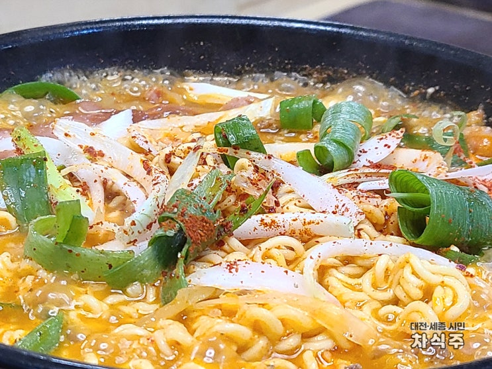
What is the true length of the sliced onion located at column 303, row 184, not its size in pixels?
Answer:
About 5 centimeters.
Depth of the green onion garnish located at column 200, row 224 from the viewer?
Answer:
Close to 23 centimeters.
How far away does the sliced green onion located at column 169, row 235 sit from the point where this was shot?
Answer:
Close to 22 centimeters.
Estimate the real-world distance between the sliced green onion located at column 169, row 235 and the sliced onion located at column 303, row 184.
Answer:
~5 centimeters
